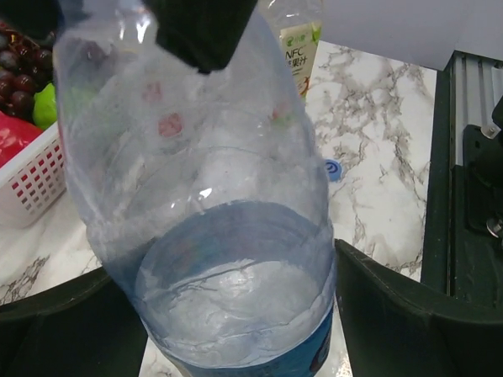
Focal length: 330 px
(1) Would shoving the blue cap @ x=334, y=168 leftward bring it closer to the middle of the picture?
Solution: Yes
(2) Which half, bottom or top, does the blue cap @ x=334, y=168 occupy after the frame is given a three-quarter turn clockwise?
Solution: Top
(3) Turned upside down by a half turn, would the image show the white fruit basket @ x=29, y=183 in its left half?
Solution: No
